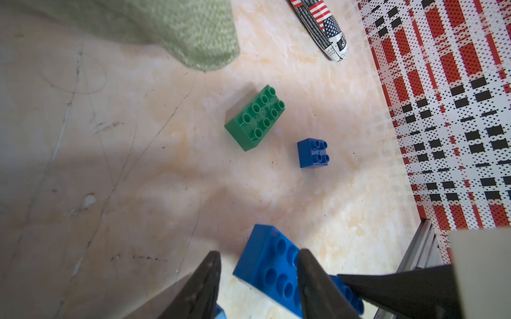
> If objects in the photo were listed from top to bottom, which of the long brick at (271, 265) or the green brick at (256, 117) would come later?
the long brick
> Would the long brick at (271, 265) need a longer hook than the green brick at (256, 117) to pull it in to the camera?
no
